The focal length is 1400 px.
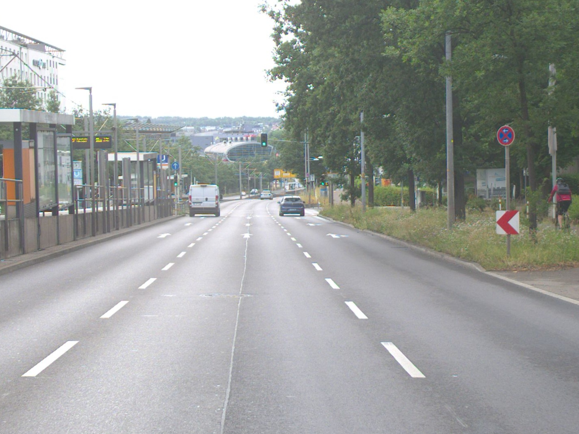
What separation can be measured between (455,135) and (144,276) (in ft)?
55.0

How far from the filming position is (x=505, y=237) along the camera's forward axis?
31.6 meters

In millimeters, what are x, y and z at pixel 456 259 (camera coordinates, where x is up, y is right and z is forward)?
(-1002, 3966, 33179)

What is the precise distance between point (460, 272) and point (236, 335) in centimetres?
1312

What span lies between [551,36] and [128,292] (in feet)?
40.2

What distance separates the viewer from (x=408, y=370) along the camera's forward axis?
12565 mm

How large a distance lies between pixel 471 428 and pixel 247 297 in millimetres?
12150

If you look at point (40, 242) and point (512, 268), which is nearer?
point (512, 268)

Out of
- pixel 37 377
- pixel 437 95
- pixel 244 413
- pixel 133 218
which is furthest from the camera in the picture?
pixel 133 218

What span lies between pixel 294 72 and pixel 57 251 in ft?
133

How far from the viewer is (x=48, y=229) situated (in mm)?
35747

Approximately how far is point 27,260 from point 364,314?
1346cm

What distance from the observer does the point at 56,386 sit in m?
11.3

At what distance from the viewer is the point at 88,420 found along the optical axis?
378 inches

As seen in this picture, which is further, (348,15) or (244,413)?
(348,15)

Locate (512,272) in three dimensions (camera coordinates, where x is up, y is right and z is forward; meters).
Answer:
(-1.09, 4.41, 27.71)

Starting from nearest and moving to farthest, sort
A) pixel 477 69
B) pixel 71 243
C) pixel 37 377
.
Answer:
pixel 37 377, pixel 477 69, pixel 71 243

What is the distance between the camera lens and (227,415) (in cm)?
988

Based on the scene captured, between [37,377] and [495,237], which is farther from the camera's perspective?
[495,237]

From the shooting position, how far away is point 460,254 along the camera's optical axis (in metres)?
33.7

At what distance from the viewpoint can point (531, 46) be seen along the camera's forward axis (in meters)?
31.0

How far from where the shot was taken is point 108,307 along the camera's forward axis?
1942 cm

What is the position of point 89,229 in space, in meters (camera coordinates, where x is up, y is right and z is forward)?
(-0.40, -6.24, 43.41)
